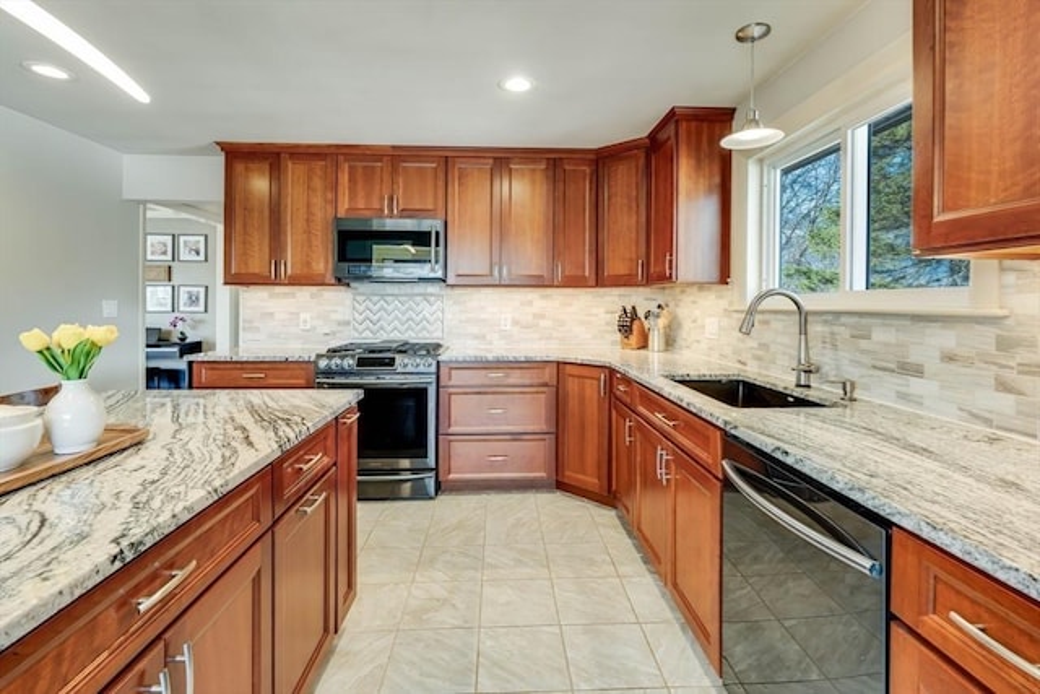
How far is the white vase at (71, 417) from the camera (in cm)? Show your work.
Edge pixels: (75, 379), (75, 454)
True size ≈ 14.5 cm
Size in pixels = 454 - 379 = 75 px
Focal length ≈ 510 px
Depth = focal length · true size / size in pixels = 510 · 14.5 / 75 = 98.6 cm
